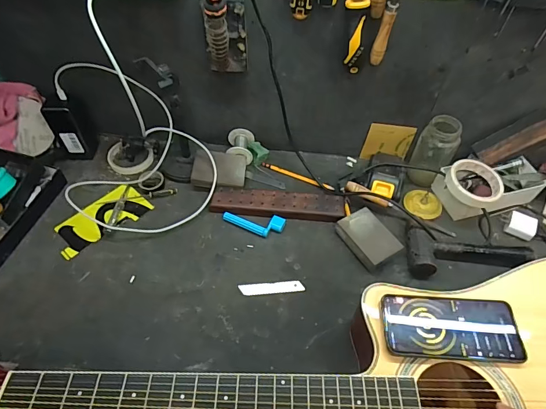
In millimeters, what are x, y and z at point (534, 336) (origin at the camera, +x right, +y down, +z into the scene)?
(324, 164, 469)

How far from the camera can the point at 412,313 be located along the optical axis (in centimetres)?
47.2

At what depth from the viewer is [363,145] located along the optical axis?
0.777 meters

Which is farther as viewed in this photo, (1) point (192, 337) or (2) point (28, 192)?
(2) point (28, 192)

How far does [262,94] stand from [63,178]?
0.413m

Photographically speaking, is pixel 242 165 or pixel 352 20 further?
pixel 242 165

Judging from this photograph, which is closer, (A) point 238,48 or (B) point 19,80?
(A) point 238,48

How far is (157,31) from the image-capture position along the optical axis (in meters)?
0.611

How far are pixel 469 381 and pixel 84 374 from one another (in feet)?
1.630

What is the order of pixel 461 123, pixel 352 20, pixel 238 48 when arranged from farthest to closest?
pixel 461 123 > pixel 238 48 > pixel 352 20

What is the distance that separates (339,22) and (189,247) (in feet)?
1.449

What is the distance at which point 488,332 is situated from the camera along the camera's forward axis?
462 mm

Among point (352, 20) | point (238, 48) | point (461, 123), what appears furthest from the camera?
point (461, 123)

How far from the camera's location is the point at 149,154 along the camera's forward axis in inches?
30.64

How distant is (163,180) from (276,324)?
357 mm

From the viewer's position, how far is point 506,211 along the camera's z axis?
0.709 metres

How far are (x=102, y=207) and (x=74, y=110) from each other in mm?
189

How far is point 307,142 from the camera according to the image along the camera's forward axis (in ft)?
2.639

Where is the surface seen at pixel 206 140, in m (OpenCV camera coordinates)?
(-0.139, -0.133, 0.788)

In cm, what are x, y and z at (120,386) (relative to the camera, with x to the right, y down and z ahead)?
(-17.3, 20.6, 43.0)

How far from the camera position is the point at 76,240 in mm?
660

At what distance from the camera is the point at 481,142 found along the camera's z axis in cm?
71.2

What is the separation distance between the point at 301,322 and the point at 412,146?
0.416 meters
